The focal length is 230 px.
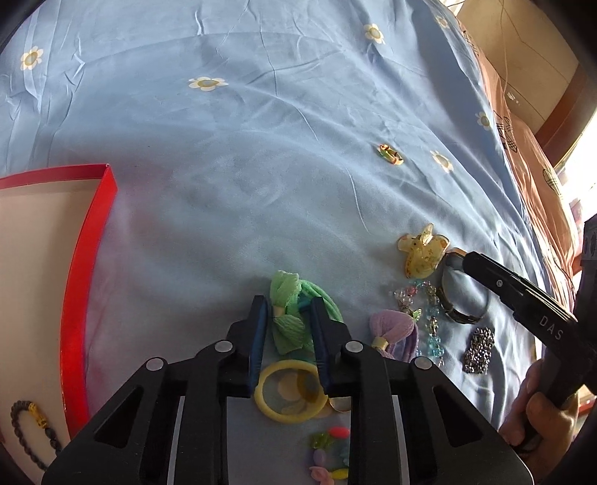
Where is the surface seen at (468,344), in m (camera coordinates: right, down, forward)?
(0.153, 0.084, 0.136)

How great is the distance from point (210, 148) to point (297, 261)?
108 millimetres

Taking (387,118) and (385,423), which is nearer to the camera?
(385,423)

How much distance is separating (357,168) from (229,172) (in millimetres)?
105

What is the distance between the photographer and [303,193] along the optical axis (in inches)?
6.34

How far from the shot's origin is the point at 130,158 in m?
0.144

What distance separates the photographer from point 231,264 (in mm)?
131

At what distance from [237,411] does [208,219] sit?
115 mm

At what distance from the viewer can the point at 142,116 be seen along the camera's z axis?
16.4 cm

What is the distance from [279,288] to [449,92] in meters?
0.569

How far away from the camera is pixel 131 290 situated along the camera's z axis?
0.364 feet

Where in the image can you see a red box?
(89, 261)

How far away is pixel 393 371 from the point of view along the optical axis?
0.067 m

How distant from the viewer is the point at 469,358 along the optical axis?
0.421 feet

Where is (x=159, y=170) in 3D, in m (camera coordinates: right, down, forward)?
(-0.097, -0.056, 0.147)

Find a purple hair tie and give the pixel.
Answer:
(393,329)

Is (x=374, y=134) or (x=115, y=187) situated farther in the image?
(x=374, y=134)

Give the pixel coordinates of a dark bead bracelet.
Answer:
(33, 432)

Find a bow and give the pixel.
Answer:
[289, 309]

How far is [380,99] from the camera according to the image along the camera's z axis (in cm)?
29.6

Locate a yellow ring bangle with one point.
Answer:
(289, 391)

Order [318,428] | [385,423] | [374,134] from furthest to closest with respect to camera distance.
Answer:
1. [374,134]
2. [318,428]
3. [385,423]
